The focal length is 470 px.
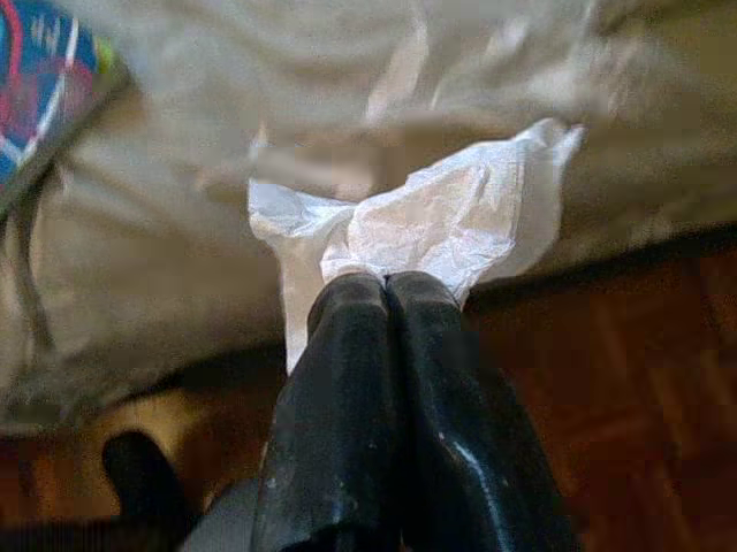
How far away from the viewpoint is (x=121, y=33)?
0.264m

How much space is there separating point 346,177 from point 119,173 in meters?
0.127

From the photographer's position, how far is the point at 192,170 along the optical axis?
0.848ft

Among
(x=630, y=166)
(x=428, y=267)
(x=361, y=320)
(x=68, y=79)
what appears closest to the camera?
(x=361, y=320)

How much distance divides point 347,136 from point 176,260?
0.122 metres

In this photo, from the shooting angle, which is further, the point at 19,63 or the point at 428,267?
the point at 19,63

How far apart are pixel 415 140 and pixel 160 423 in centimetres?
58.6

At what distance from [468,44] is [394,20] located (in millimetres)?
46

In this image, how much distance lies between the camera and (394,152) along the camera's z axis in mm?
263

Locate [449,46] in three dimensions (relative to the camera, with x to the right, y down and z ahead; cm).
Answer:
(4.9, -13.7, 27.2)

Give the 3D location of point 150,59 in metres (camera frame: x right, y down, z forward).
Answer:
(-0.125, -0.125, 0.263)

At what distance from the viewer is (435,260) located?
117mm

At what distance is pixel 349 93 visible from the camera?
0.872 ft

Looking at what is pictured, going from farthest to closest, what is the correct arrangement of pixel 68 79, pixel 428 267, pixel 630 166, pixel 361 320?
pixel 630 166, pixel 68 79, pixel 428 267, pixel 361 320

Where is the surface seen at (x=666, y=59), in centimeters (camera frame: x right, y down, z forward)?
(18.1, -13.1, 27.6)

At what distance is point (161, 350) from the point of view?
1.001ft

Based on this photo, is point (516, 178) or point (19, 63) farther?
point (19, 63)

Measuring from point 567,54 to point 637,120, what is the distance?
6.1 centimetres

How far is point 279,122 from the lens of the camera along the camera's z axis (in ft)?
0.863

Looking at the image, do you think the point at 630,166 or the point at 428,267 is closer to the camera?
the point at 428,267

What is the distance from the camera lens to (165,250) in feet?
0.867

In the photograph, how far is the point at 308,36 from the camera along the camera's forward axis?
10.65 inches

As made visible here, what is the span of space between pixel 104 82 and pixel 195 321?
145 mm
